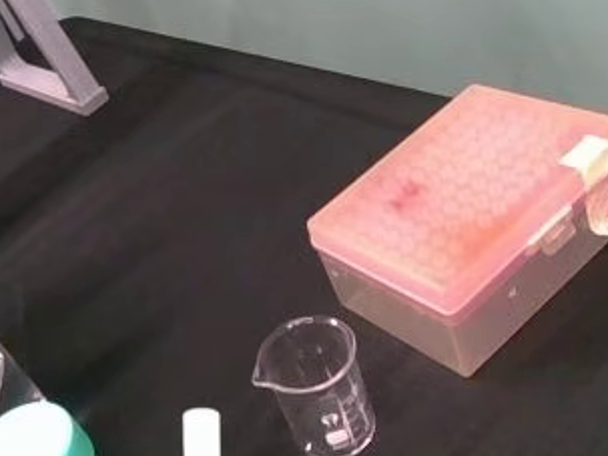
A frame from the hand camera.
For this image, determine the depth of point (x=580, y=97). -> 80.3 cm
Am I right that point (x=141, y=264) is closer to the camera than point (x=227, y=13), or not? Reply YES or NO. -> YES
Going by depth from the camera, is point (x=91, y=348) the nearer one relative to point (x=408, y=418)? Reply YES or NO. -> NO
